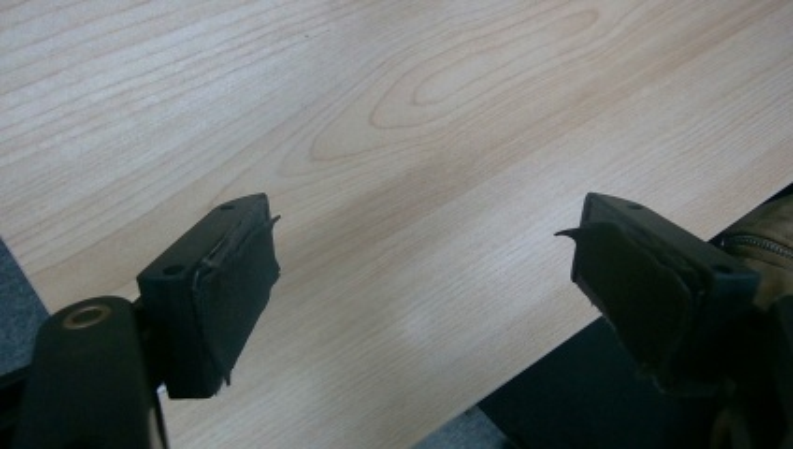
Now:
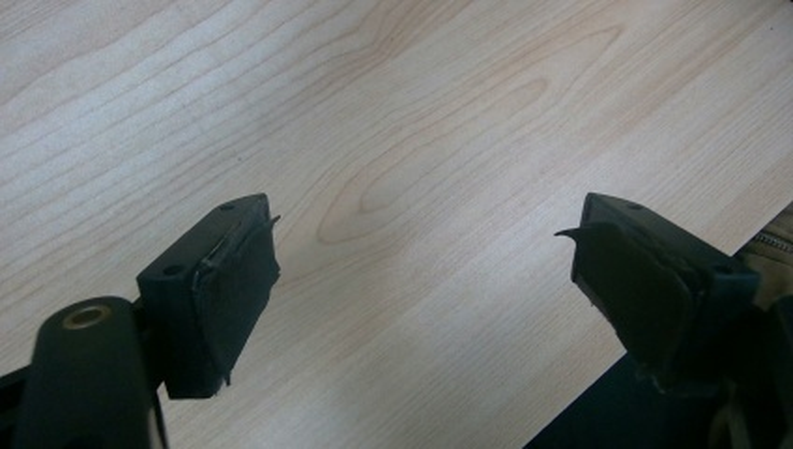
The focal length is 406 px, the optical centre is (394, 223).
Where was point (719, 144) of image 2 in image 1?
[753, 99]
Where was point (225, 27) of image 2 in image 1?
out of view
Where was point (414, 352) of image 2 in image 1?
[447, 245]
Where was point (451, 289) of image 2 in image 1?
[489, 190]
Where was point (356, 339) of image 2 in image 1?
[394, 223]
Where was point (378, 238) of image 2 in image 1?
[426, 130]
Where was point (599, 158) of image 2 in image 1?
[639, 92]
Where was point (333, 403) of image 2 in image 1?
[365, 281]
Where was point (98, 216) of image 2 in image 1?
[167, 65]
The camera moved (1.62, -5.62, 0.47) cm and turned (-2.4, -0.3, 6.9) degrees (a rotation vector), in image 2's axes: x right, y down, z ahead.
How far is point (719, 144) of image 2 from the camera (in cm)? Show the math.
In image 1: (753, 99)
Lens distortion: small
Without the rotation = (753, 99) rotated by (2.4, 0.3, -6.9) degrees = (744, 36)
Parallax in y = 36 - 144 = -108 px
Pixels from centre = 36 - 223 = -187 px
Depth = (focal length * move down - pixels from centre * move ahead) / parallax = (406 * (-5.62) - (-187) * 0.47) / (-108) = (-2281.72 - (-87.89)) / (-108) = -2193.83 / (-108) = 20.3 cm
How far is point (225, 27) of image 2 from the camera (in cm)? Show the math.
In image 1: out of view, so can't triangulate
Depth by eye ~ 16.4 cm
